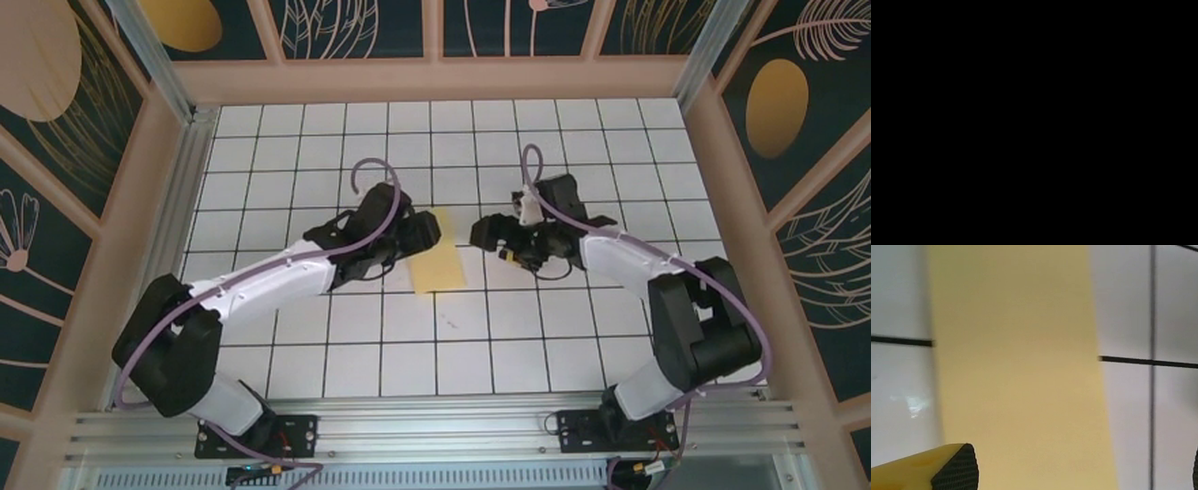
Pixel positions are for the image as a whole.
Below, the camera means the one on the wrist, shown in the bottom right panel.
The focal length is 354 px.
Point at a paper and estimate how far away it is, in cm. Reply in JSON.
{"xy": [1015, 367], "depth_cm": 20.9}
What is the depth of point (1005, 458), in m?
0.199
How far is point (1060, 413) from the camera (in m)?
0.220
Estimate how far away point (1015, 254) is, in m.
0.216
